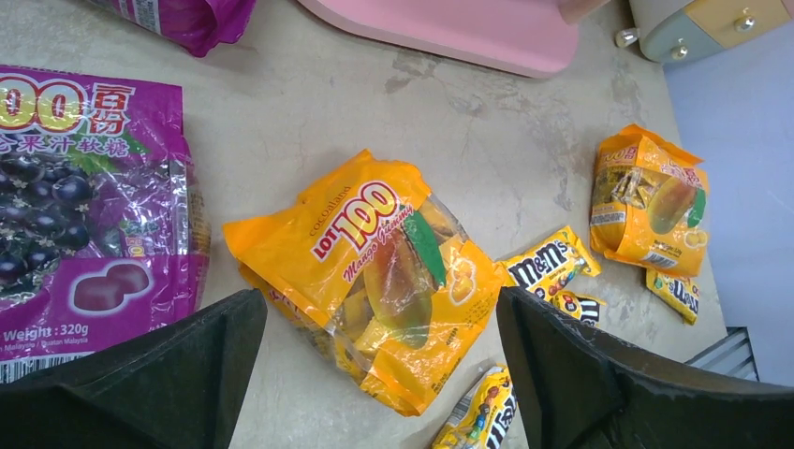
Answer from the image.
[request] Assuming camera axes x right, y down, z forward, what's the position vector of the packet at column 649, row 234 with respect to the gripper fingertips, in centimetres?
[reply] (28.5, -1.8, 30.1)
